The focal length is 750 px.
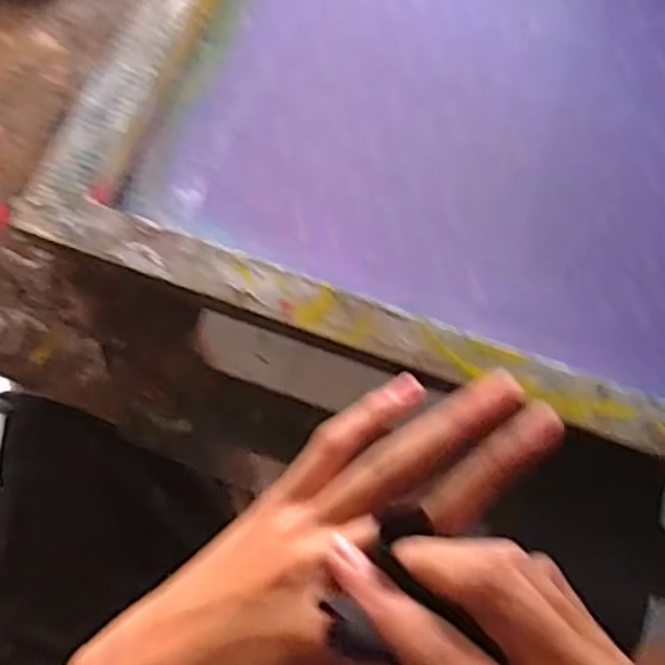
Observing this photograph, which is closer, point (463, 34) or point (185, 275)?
point (185, 275)

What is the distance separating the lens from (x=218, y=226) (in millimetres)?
469

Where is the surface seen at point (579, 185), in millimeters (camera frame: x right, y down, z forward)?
(159, -97, 471)

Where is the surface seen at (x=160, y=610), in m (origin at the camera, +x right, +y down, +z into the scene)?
(-0.062, 0.099, 0.290)

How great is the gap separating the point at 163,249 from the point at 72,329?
3.39 inches

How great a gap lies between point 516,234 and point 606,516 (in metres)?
0.186

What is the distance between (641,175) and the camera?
470mm

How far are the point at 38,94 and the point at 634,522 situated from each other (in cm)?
47.3

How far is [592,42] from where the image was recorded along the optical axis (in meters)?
0.487

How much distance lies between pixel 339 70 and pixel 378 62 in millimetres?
27

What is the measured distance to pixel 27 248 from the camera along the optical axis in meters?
0.467

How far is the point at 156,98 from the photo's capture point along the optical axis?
1.557ft

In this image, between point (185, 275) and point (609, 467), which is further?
point (609, 467)

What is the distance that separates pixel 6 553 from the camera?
494 mm

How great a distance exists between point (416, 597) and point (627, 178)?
331 millimetres

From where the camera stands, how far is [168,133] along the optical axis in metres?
0.476

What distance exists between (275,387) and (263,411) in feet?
0.051

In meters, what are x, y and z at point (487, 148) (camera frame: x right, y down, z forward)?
(0.102, -0.122, 0.476)

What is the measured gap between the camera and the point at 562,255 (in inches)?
18.11

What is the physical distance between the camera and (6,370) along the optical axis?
45.8 cm
